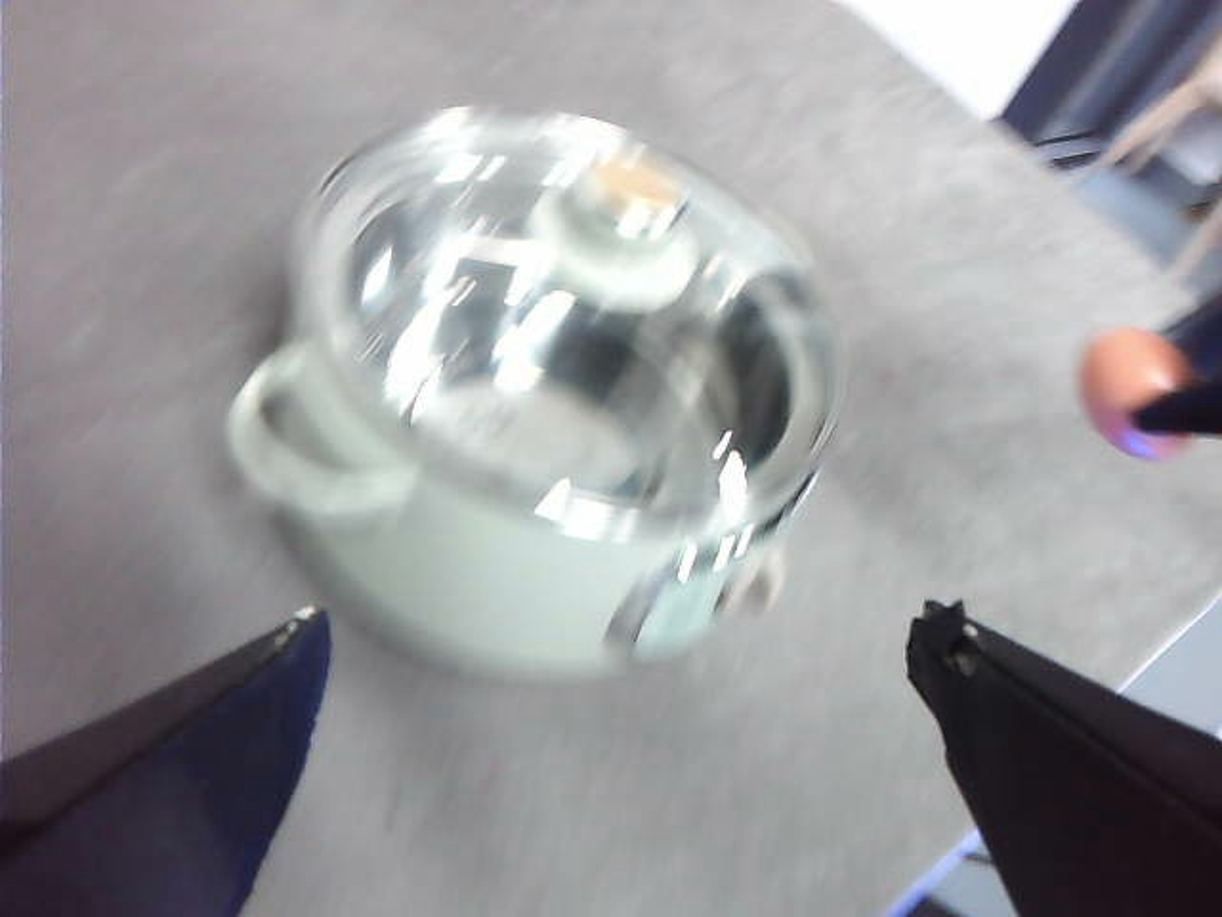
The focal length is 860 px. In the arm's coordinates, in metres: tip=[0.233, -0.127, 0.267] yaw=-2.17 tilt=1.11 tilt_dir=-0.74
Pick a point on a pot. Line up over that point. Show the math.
Pot: pixel (518, 518)
Going straight down, the gripper lands: below the image
Gap right in the image ≈ -0.003 m
Gap up in the image ≈ 0.116 m
Image right, in the arm's axes = (cos(yaw), sin(yaw)) = (cos(-2.17), sin(-2.17)) = (-0.564, -0.826)
Image up, in the arm's axes = (-sin(yaw), cos(yaw)) = (0.826, -0.564)
Move = gap right · image right + gap up · image up = -0.003 · (-0.564, -0.826) + 0.116 · (0.826, -0.564) = (0.098, -0.063) m
New position = tip + move = (0.233, -0.127) + (0.098, -0.063) = (0.331, -0.190) m
Length of the move = √(0.098² + (-0.063)²) = 0.117 m
Lined up to begin with (within 0.02 m)? 0.117 ≥ 0.02, so no
